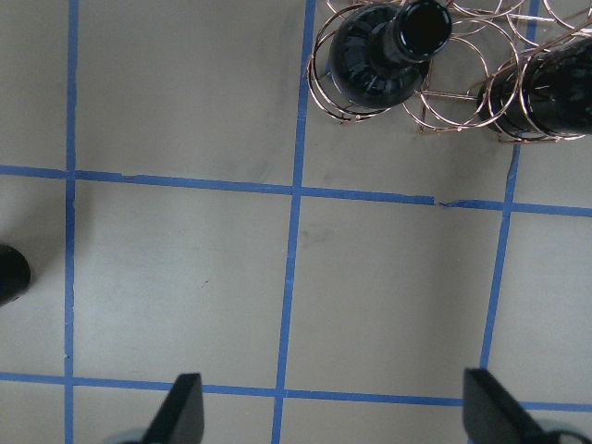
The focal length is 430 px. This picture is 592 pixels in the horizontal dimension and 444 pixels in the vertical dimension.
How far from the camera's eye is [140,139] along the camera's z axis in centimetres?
45.5

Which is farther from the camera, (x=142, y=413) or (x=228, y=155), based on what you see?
(x=142, y=413)

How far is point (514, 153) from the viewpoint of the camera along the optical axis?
1.537 ft

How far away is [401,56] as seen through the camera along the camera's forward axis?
0.709ft

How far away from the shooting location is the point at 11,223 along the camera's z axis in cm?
46.4

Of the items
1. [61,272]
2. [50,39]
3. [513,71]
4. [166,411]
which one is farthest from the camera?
[61,272]

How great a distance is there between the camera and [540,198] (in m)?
0.477

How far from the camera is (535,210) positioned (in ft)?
1.570

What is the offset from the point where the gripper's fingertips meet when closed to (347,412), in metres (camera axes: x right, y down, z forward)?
(0.044, 0.169, 0.348)

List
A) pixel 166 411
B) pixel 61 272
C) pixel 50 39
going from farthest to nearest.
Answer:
pixel 61 272 → pixel 50 39 → pixel 166 411

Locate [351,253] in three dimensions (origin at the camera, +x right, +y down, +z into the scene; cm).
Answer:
(5.6, 3.9, 48.0)

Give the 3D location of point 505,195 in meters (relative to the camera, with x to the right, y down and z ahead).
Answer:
(0.227, -0.026, 0.475)

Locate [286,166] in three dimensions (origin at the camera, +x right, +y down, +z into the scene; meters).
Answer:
(-0.016, -0.058, 0.464)

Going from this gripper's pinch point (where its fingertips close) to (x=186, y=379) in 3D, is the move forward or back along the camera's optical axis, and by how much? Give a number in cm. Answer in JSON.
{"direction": "back", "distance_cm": 1.9}

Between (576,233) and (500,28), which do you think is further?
(576,233)

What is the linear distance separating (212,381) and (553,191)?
0.444 metres

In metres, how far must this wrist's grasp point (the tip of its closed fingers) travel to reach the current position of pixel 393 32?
0.164

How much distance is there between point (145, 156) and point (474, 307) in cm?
40.6

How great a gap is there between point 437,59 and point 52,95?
16.03 inches

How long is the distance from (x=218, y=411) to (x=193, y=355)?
0.075m

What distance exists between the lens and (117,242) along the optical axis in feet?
1.543

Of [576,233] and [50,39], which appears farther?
[576,233]

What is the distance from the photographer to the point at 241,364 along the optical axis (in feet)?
1.624

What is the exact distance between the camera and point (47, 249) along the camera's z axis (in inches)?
18.47

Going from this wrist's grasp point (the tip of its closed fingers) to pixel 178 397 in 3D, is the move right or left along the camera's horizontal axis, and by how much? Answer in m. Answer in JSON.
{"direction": "left", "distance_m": 0.047}

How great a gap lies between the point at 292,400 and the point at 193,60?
1.304 ft

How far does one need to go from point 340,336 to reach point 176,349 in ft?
0.622
